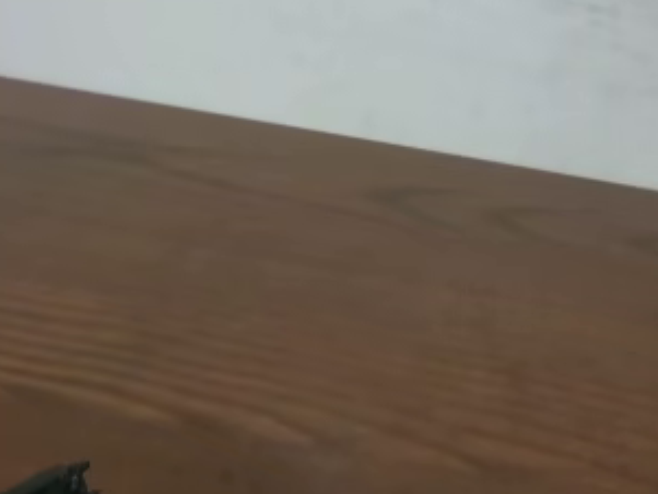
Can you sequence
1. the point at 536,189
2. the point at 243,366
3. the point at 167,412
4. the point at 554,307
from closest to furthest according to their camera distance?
the point at 167,412 < the point at 243,366 < the point at 554,307 < the point at 536,189

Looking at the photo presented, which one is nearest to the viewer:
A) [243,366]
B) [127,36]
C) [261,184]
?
[243,366]

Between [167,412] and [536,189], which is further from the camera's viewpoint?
[536,189]

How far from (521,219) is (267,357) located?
0.24 m

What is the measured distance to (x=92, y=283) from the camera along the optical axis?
1.369ft

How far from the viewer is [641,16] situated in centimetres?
53.3

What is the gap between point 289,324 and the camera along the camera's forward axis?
0.40m

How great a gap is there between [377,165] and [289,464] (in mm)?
320

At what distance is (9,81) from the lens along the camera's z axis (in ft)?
2.15

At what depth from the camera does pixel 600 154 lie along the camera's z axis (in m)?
0.59

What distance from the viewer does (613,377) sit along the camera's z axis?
37.8cm

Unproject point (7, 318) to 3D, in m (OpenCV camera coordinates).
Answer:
(-0.161, 0.036, 0.387)

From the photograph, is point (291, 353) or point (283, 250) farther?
point (283, 250)

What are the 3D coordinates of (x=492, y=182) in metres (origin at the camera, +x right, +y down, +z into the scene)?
(0.136, -0.053, 0.577)

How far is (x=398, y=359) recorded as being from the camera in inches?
14.93

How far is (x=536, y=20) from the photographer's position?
1.807 feet

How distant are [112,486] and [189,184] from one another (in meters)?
0.27

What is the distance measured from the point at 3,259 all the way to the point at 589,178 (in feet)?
1.48

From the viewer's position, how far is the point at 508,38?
0.56 m

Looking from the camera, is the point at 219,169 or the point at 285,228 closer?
the point at 285,228

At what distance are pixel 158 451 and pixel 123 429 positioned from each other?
21 mm

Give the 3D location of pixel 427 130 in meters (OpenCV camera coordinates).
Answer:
(0.087, -0.102, 0.615)

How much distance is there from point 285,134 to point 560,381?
34.0 centimetres
